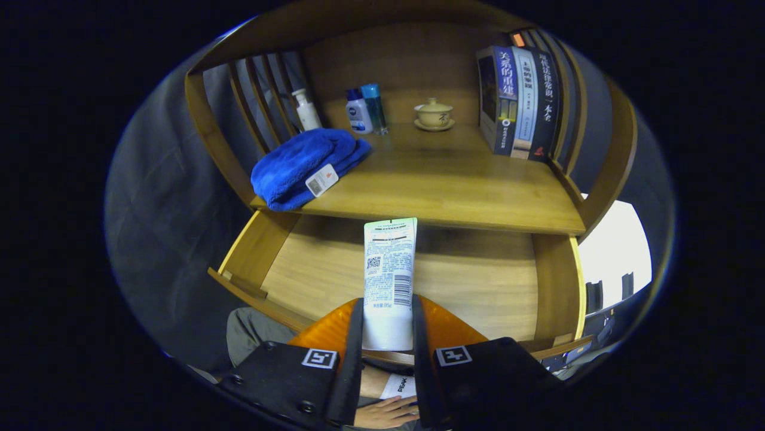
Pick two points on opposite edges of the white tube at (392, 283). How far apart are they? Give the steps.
Physical size ≈ 3.6 cm
Opposite edges: (363, 283), (412, 284)
Size in pixels = √((412 - 363)² + (284 - 283)²) = 49 px
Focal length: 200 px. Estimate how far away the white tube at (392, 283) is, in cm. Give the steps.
Distance from the camera = focal length × physical size / size in pixels = 200 × 3.6 / 49 = 14.7 cm
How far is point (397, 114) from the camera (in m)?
0.438
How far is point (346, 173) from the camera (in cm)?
31.4
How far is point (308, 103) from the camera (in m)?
0.353
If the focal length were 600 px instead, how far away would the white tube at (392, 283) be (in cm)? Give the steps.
Distance from the camera = focal length × physical size / size in pixels = 600 × 3.6 / 49 = 44.1 cm
